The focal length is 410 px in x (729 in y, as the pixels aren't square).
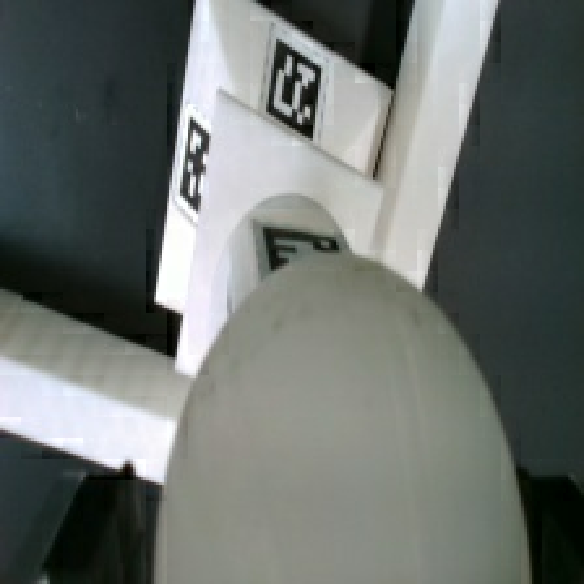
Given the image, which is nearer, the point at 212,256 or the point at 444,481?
the point at 444,481

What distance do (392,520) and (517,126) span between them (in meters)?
0.176

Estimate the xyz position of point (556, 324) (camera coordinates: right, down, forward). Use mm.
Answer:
(144, 12, 228)

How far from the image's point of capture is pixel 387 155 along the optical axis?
18.6 cm

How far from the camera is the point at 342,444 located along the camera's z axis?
65 millimetres

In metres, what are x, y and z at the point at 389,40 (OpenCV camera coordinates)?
(0.042, -0.062, 0.184)

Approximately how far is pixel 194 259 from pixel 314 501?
8.9 centimetres

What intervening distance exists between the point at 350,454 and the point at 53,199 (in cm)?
17.2

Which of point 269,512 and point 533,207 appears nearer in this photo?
point 269,512

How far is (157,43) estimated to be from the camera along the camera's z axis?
0.175 m

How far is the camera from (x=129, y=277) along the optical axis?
0.196 meters

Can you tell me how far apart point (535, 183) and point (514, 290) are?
3.3cm

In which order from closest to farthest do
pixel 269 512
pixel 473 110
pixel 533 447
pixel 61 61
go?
pixel 269 512
pixel 61 61
pixel 473 110
pixel 533 447

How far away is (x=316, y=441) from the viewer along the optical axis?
0.065m

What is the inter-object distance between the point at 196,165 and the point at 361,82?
0.072 m

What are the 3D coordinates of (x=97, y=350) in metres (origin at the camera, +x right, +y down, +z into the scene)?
(-0.091, 0.016, 0.191)

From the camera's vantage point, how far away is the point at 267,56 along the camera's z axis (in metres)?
0.166

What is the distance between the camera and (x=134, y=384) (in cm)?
18.7

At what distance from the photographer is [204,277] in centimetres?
14.2

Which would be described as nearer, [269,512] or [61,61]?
[269,512]

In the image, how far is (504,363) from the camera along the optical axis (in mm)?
230

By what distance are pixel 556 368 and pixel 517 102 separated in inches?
3.73

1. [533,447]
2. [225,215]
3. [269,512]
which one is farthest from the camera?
[533,447]
